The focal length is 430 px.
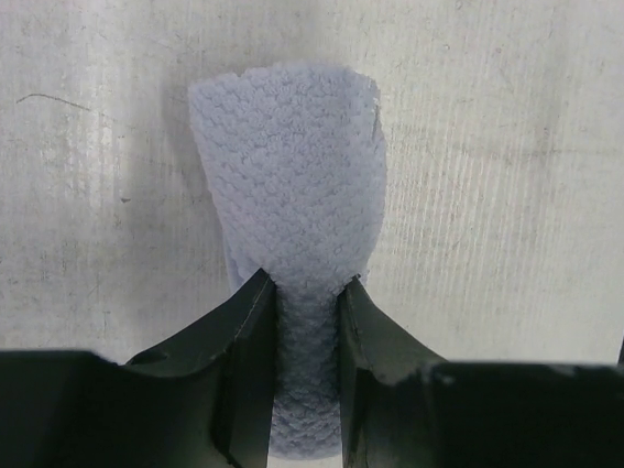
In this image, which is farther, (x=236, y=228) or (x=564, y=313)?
(x=564, y=313)

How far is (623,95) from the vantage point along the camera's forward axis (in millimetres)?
208

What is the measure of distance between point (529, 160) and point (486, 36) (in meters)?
0.060

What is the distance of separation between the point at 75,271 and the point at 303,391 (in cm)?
8.9

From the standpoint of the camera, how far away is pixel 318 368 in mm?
132

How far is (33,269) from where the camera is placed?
0.147 meters

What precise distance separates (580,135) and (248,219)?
17.4 cm

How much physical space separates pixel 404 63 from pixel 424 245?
0.077 m

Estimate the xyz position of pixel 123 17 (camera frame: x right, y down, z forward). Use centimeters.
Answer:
(-6.0, -7.0, 13.8)

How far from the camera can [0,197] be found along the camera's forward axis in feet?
0.457

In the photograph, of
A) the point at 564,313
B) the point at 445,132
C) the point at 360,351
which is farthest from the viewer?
the point at 564,313

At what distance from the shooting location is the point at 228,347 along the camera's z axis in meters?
0.080

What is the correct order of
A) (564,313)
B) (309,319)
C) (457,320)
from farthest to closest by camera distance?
(564,313), (457,320), (309,319)

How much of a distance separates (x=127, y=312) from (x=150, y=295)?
10 mm

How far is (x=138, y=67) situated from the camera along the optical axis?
5.62 inches

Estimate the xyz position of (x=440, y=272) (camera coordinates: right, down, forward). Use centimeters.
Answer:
(5.9, 1.8, 19.8)

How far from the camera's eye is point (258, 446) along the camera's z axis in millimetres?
109

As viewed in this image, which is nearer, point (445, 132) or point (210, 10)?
point (210, 10)

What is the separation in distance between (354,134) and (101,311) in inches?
4.31

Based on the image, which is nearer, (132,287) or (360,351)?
(360,351)

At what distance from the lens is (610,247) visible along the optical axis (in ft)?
0.750

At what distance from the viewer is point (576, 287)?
8.95 inches

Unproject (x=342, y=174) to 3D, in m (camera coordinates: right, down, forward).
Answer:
(0.009, -0.017, 0.122)
